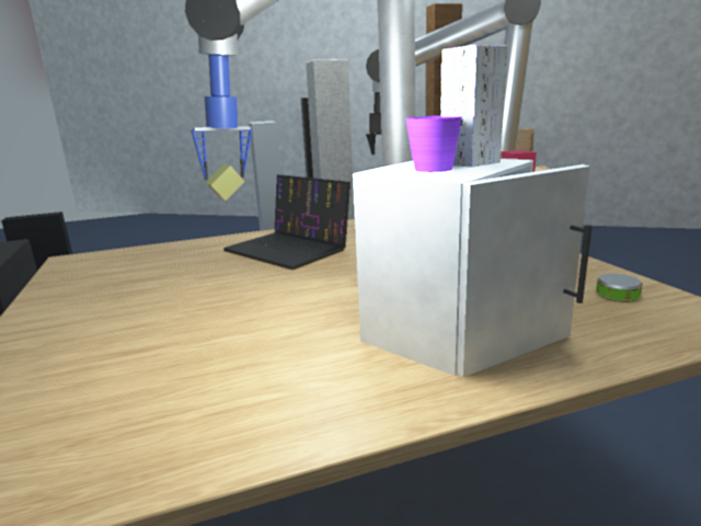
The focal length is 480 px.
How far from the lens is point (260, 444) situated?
632mm

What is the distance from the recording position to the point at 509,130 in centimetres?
134.9

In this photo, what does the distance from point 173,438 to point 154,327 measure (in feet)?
1.258

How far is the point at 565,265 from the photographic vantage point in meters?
0.806

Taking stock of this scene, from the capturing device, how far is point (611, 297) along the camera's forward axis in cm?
100.1

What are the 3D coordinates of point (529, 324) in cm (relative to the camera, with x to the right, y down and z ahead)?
(29.6, 10.2, 80.1)

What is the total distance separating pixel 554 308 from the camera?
822 mm

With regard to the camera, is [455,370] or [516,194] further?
[455,370]

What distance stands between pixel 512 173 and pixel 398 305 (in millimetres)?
321

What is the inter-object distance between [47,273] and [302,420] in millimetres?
1034

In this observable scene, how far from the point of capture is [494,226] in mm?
701

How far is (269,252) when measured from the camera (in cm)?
139.2

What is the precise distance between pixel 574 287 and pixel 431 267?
0.925ft

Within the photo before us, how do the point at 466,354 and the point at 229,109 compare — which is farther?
the point at 229,109

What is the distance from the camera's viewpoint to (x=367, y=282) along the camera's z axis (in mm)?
834

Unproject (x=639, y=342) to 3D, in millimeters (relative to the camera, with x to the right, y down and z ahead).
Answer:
(500, 138, 839)

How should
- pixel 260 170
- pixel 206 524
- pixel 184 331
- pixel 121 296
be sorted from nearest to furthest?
pixel 184 331 → pixel 121 296 → pixel 206 524 → pixel 260 170
